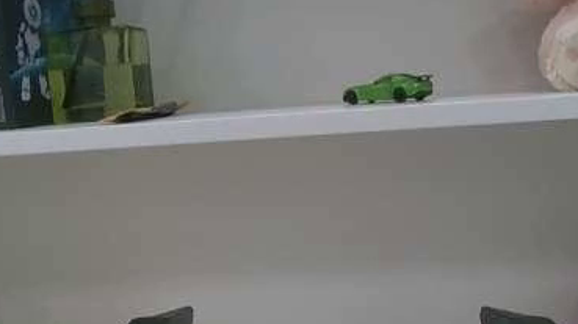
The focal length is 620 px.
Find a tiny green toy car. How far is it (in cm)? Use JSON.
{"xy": [400, 86], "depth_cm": 52.1}
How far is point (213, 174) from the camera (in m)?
0.730
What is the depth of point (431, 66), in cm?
69.3
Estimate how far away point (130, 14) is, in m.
0.708
